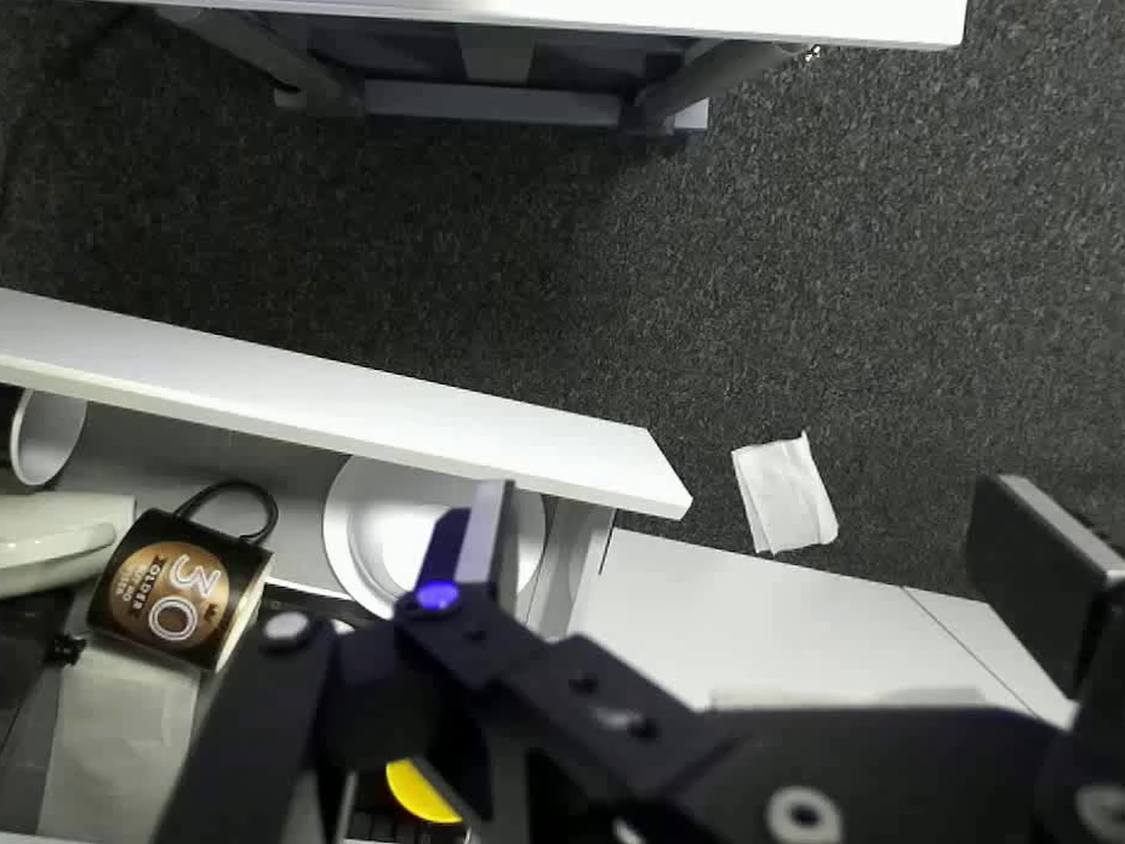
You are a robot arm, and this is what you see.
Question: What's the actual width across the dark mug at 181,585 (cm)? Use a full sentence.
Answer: In reality, the dark mug at 181,585 is 9.5 centimetres wide.

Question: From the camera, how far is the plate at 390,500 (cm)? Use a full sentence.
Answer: Along the camera's viewing axis, the plate at 390,500 is 58.8 centimetres out.

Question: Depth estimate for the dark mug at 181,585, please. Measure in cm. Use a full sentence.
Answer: From the lens, the dark mug at 181,585 is about 54.4 centimetres away.

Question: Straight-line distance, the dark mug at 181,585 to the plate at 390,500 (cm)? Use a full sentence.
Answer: The straight-line distance between the dark mug at 181,585 and the plate at 390,500 is 14.4 centimetres.

